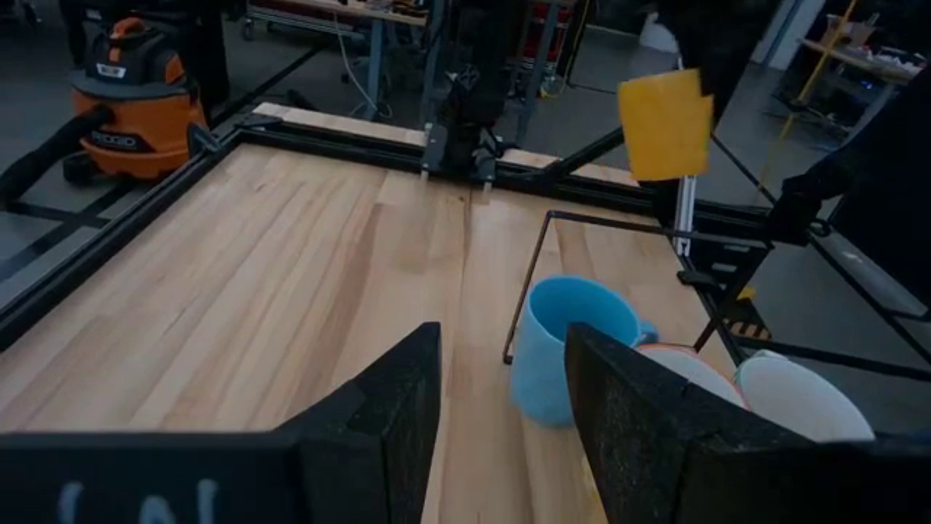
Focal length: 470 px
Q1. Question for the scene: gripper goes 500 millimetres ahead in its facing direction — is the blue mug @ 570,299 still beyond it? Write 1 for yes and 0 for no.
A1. 0

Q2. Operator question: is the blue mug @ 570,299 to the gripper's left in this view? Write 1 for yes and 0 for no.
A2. 0

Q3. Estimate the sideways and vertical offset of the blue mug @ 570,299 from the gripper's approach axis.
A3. 77 millimetres right, then 111 millimetres down

